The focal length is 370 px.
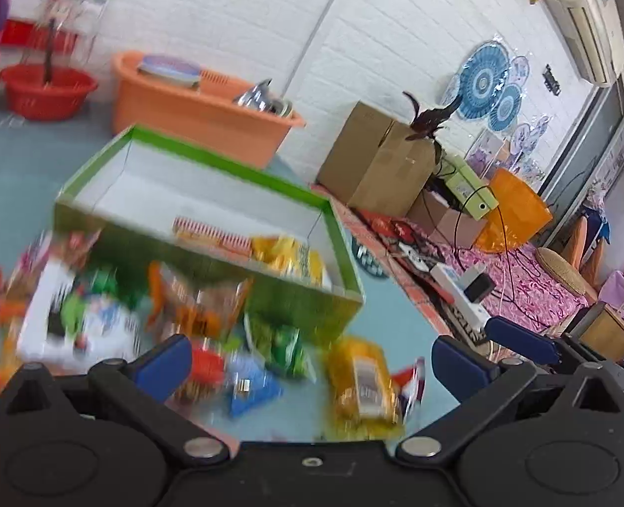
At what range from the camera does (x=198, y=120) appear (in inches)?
18.47

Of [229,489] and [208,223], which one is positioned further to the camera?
[208,223]

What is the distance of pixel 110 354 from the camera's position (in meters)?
0.188

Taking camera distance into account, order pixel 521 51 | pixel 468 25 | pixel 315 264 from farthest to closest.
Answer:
pixel 521 51 → pixel 468 25 → pixel 315 264

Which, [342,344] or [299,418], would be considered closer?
[299,418]

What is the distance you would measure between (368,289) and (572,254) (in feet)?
7.967

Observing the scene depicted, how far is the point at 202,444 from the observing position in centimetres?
6.0

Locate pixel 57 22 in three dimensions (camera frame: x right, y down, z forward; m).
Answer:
(-0.394, -0.357, 0.384)

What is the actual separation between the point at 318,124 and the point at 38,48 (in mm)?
663

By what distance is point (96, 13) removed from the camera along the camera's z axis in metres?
0.443

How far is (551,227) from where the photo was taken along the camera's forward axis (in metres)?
2.356

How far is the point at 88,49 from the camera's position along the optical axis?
0.477 meters

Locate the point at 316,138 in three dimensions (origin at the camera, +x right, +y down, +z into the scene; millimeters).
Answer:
(11, -292, 910)

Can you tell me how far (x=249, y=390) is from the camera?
241mm

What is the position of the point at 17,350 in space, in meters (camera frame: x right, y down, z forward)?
(-0.149, 0.049, 0.138)

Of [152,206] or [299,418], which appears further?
[152,206]

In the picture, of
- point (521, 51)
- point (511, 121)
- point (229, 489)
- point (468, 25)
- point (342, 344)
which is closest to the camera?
point (229, 489)

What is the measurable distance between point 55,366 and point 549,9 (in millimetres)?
1630

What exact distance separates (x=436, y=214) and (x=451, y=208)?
0.062 m

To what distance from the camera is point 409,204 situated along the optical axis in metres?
1.016

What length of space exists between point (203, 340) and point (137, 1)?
61.7 cm

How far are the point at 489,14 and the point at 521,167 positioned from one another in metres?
0.873

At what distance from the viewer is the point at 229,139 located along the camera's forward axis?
1.693 ft
